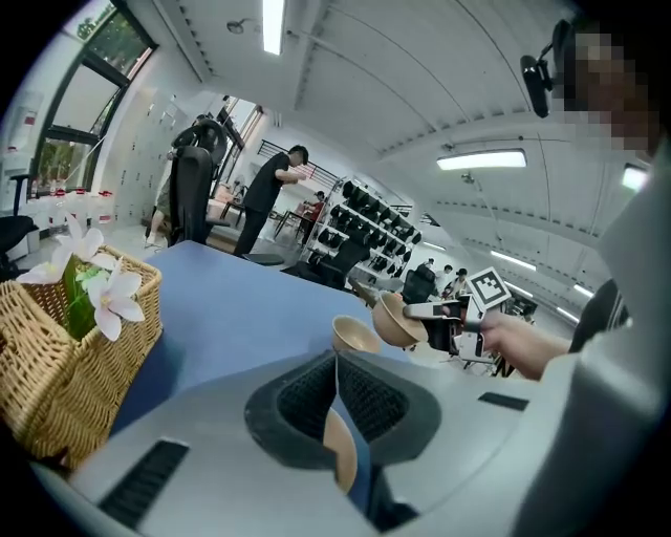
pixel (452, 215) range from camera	325.1 centimeters
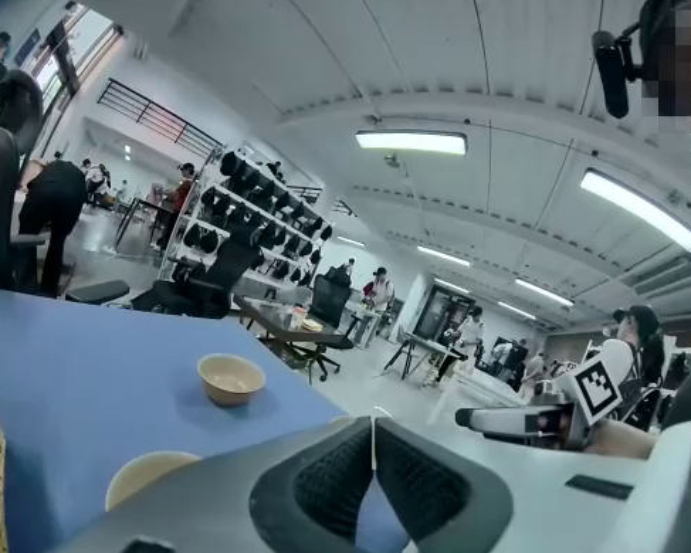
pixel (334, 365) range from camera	242.9 centimeters
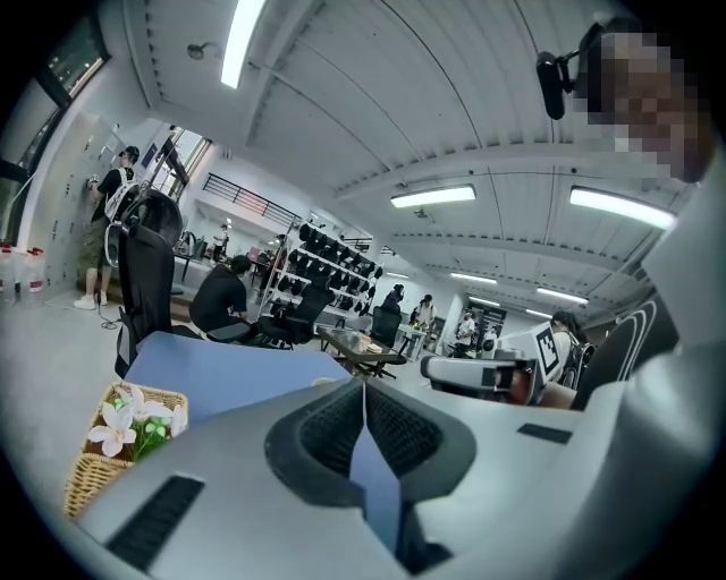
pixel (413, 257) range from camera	471.3 centimeters
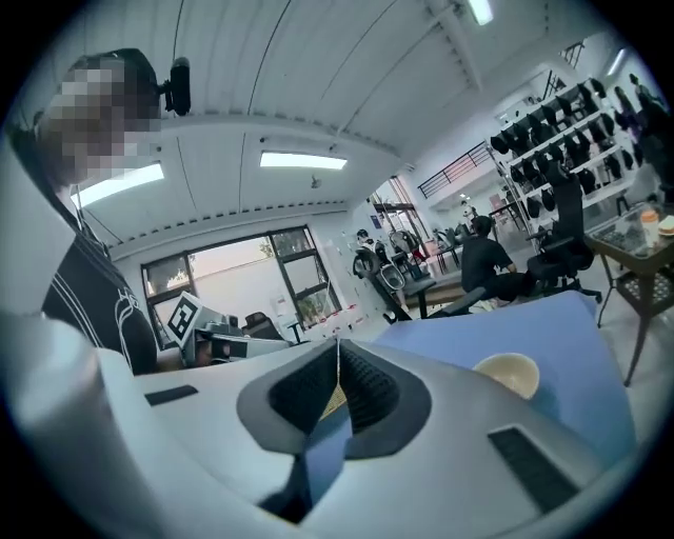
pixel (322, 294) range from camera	366.9 centimeters
